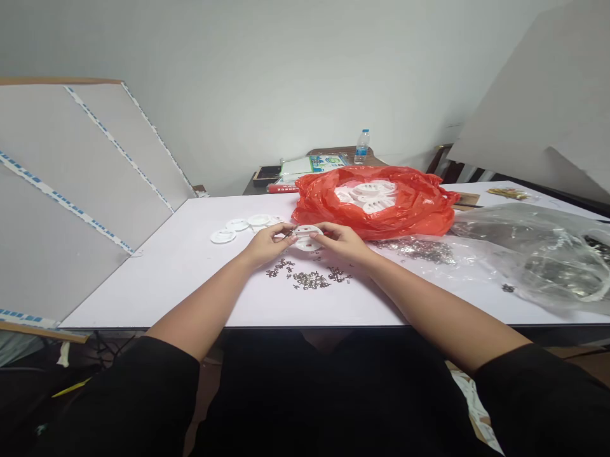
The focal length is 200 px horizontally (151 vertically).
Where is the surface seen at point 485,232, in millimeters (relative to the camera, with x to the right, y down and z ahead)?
(384, 11, 472)

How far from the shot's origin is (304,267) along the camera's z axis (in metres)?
0.431

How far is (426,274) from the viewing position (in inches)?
16.39

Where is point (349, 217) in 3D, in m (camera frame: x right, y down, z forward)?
(0.087, -0.029, 0.407)

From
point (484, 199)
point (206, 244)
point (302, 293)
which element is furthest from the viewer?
point (484, 199)

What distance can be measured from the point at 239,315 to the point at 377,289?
25.2cm

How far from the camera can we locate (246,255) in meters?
0.354

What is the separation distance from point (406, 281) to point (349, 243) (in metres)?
0.110

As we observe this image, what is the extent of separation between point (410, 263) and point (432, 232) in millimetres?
110

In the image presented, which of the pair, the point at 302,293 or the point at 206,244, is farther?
the point at 206,244

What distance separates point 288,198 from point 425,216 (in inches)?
16.14

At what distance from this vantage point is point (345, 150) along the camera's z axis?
137.7 centimetres

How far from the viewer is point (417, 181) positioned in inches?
23.06

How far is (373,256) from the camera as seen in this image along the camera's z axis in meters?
0.347

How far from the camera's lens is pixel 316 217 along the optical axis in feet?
1.703

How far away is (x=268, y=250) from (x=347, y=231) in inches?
5.93

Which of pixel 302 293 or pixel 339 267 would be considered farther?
pixel 339 267

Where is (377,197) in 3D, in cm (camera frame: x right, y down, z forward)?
(18.8, -10.9, 54.8)

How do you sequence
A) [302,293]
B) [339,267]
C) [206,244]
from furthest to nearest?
1. [206,244]
2. [339,267]
3. [302,293]

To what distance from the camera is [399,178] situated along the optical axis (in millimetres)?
670

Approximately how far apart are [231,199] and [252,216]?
0.197m

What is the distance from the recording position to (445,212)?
1.617ft
